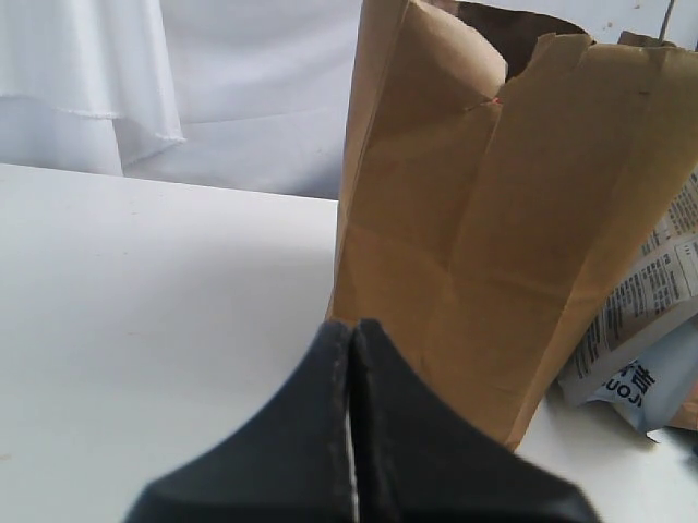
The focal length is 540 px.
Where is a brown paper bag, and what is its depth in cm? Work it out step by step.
Position in the image: (500, 202)
Endpoints: (340, 200), (633, 255)
Apparent size = sqrt((633 - 340)^2 + (255 - 200)^2) = 298 px
True size: about 17.0 cm
Distance = focal length * true size / apparent size = 540 * 17.0 / 298 = 30.8 cm
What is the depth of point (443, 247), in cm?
31.9
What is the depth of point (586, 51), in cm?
26.3
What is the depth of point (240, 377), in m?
0.402
